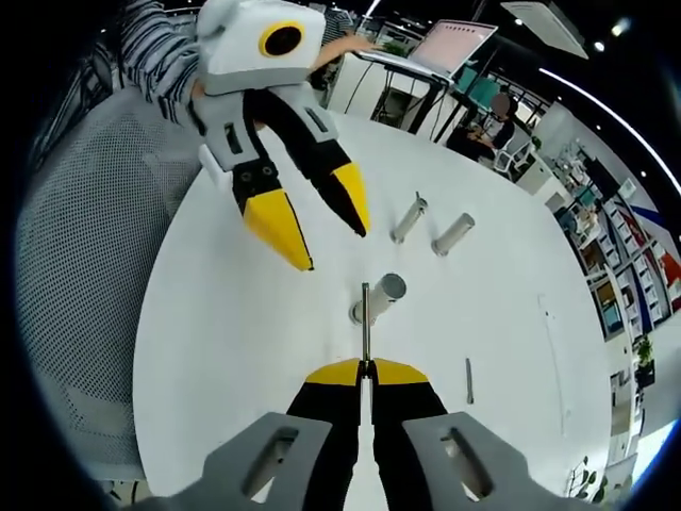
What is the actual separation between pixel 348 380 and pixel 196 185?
27.4 cm

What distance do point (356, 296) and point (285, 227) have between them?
0.394 feet

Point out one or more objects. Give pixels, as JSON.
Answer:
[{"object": "cotter pin", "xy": [364, 313]}]

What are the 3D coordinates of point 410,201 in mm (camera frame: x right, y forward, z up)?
(84, 321, 87)

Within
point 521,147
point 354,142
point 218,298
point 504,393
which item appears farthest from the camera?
point 521,147

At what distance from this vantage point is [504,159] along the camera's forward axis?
75.48 inches

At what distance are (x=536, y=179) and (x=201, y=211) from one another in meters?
3.652

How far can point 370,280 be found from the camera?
0.225m

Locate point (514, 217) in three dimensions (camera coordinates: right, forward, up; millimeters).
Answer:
(406, 457, 108)

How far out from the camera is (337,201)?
0.141 meters

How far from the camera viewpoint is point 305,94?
0.130m

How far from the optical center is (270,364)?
154 millimetres

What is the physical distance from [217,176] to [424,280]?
224 millimetres

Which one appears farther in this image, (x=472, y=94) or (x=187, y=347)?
(x=472, y=94)

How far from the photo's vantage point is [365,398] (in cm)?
16.3

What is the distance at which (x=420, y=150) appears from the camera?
1.493ft

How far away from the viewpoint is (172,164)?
202 millimetres
